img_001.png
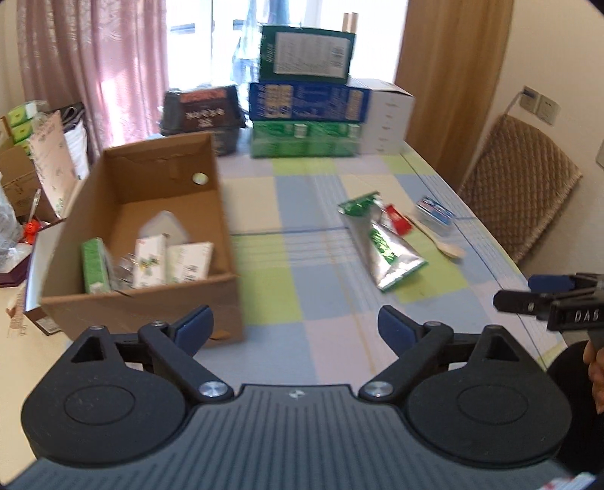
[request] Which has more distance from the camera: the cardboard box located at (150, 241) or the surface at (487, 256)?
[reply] The surface at (487, 256).
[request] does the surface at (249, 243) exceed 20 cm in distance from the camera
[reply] Yes.
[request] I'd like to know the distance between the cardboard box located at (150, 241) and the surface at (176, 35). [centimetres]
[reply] About 154.5 cm.
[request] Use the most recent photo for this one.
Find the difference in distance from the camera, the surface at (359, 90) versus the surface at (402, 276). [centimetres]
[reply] About 17.2 cm.
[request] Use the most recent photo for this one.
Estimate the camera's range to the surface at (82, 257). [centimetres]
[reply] About 29.2 cm.
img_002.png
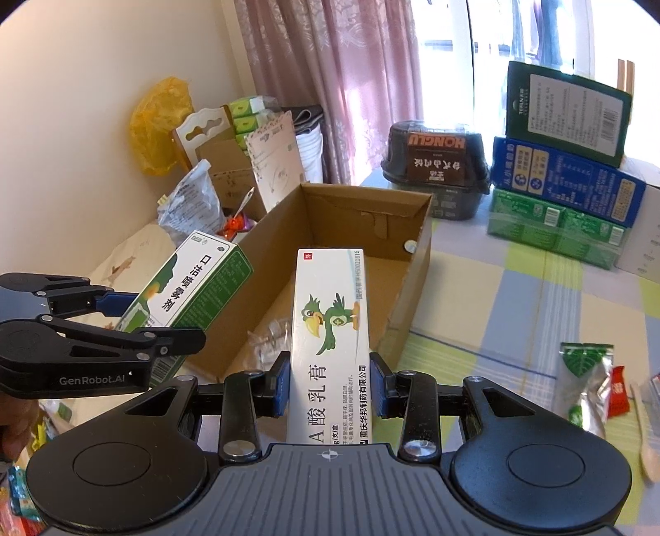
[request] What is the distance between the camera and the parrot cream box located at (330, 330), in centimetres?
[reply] About 13.2 cm.
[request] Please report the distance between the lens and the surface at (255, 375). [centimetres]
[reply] About 9.7 cm.
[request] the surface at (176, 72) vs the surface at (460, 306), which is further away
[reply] The surface at (176, 72).
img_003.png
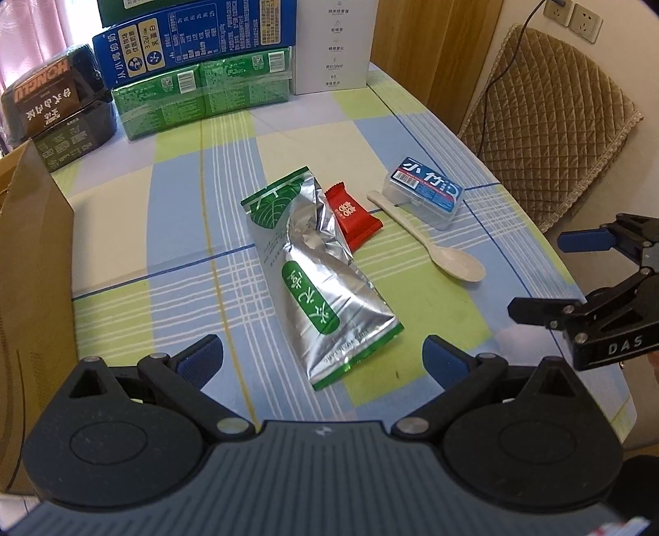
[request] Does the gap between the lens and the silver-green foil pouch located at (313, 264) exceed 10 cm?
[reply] Yes.
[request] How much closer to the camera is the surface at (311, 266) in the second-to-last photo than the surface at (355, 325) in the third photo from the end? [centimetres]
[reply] 20.1 cm.
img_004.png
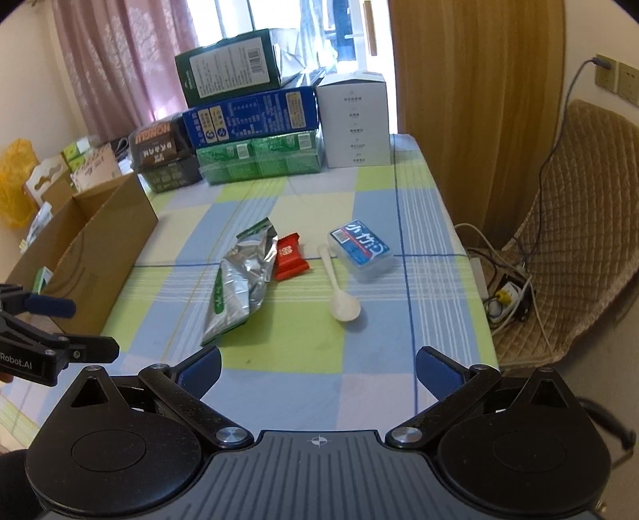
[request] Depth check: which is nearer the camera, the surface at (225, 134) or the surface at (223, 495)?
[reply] The surface at (223, 495).
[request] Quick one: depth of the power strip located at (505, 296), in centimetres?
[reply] About 59.6 cm.
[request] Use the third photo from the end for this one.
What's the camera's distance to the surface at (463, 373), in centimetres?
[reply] About 33.6 cm.
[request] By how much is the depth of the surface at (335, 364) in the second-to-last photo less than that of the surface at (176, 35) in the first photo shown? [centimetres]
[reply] 97.6 cm.
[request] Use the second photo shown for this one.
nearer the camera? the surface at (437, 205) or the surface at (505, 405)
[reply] The surface at (505, 405).
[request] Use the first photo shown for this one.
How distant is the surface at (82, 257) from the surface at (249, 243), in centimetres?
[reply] About 25.8 cm.
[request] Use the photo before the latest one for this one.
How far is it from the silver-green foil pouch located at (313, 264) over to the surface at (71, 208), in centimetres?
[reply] About 33.0 cm.
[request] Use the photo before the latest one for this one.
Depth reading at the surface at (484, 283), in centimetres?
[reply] About 28.2 cm.
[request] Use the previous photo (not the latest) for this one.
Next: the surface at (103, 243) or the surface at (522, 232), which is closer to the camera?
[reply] The surface at (103, 243).
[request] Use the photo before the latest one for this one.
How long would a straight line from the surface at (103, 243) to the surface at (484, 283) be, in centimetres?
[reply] About 41.2 cm.
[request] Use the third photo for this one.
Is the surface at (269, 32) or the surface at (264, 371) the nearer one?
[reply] The surface at (264, 371).
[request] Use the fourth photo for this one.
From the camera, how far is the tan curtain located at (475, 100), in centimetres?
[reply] About 58.5 cm.
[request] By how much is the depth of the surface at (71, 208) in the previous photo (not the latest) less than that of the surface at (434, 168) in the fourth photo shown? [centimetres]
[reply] 45.3 cm.
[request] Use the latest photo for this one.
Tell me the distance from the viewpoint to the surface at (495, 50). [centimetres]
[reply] About 47.3 cm.
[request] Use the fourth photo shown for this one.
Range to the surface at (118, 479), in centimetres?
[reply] About 3.6 cm.
